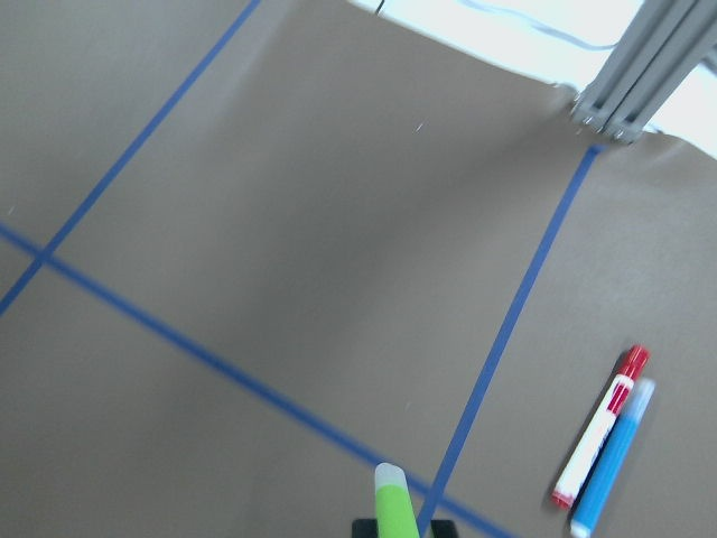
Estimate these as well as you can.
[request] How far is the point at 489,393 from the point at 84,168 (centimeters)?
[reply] About 48.2 centimeters.
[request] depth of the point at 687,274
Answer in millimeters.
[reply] Approximately 497 millimeters.
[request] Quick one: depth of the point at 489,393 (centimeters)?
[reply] I'd say 43.5 centimeters.
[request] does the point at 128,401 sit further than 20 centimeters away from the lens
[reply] yes
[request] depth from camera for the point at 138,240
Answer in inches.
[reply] 20.3 inches, roughly.
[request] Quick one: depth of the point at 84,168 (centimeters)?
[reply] That's 56.7 centimeters.
